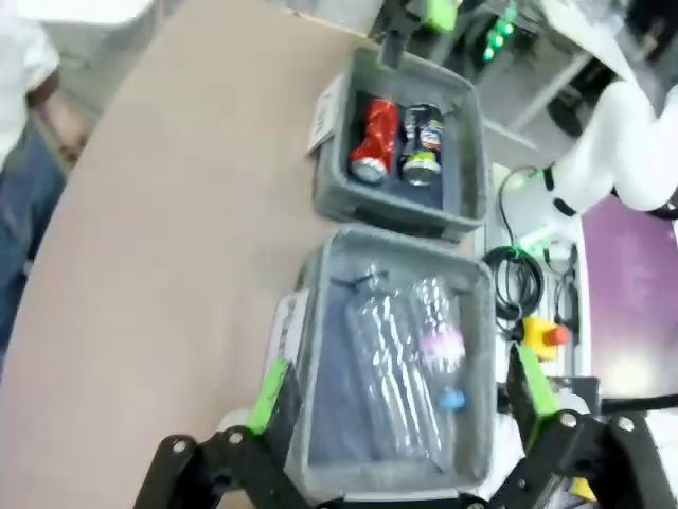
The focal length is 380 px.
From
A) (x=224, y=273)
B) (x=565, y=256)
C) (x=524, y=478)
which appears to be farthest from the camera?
(x=565, y=256)

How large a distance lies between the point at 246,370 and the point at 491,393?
0.933ft

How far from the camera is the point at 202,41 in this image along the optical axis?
561 millimetres

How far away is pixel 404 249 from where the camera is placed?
1.471 feet

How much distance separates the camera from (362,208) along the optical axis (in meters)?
0.487

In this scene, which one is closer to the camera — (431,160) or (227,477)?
(227,477)

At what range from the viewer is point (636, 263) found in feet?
2.463

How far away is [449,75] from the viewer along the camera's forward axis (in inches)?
22.66

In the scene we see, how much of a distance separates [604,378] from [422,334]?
54.0 centimetres

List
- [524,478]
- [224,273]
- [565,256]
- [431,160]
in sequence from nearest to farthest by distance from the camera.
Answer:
[524,478], [224,273], [431,160], [565,256]

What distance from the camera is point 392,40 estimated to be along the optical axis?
0.338 meters

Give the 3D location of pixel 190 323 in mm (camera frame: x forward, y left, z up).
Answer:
(424, 175, -75)

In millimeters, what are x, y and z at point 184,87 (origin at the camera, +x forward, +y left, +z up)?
(524, 240, 268)

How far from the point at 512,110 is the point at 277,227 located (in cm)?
210.5

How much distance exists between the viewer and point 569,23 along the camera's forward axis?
1245 millimetres

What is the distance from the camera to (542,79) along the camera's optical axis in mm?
1788

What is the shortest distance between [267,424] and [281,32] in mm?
698

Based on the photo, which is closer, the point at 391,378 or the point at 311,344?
the point at 311,344

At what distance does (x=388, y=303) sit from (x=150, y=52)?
55.4cm

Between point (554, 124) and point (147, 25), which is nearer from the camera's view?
point (147, 25)

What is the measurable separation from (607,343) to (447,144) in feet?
1.819

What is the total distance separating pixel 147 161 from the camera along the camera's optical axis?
471 millimetres

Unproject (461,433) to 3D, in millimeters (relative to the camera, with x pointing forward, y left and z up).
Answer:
(423, -150, -212)
